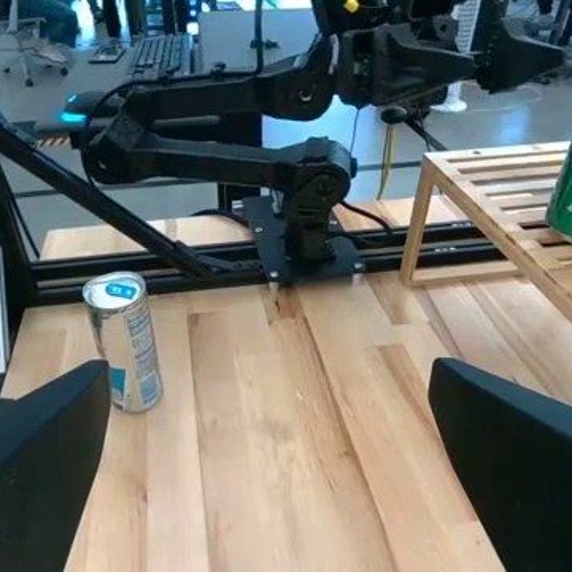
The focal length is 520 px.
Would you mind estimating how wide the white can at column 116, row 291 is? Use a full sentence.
The physical width of the white can at column 116, row 291 comes out to 0.048 meters.
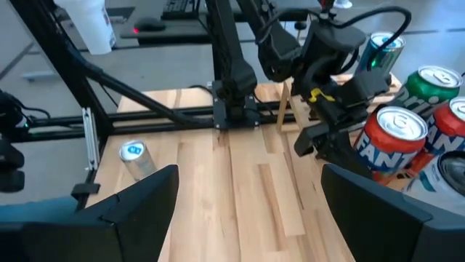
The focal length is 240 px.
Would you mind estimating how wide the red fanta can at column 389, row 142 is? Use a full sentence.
The physical width of the red fanta can at column 389, row 142 comes out to 0.081 meters.
